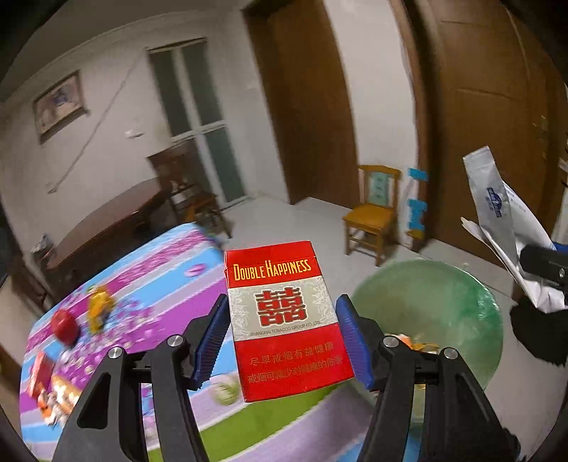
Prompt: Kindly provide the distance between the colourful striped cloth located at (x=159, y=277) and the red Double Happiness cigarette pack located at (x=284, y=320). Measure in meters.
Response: Around 0.412 m, point to point.

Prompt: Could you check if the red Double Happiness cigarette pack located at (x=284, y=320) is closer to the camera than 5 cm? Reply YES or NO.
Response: NO.

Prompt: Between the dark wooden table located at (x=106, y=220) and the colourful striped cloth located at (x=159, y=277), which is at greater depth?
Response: The dark wooden table, I'd say.

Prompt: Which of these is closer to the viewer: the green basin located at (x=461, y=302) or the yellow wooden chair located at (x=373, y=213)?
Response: Looks like the green basin.

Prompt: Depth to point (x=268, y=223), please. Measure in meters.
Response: It's about 1.932 m away.

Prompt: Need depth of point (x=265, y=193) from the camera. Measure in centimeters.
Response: It's about 244.8 cm away.

